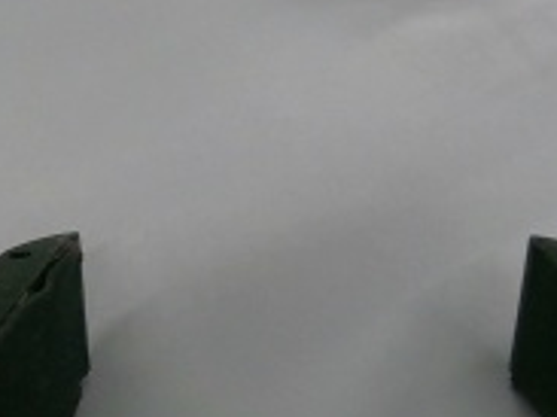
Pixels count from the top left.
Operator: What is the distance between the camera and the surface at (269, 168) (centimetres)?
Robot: Roughly 12.7 cm.
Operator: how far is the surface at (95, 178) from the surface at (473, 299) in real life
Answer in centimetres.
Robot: The distance is about 7.2 cm.
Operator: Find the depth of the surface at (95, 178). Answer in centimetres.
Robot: 12.4 cm, roughly.
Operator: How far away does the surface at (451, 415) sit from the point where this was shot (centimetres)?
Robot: Approximately 10.3 cm.
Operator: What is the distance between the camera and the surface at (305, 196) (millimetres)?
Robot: Its depth is about 124 mm.
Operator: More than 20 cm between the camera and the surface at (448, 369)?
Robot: No
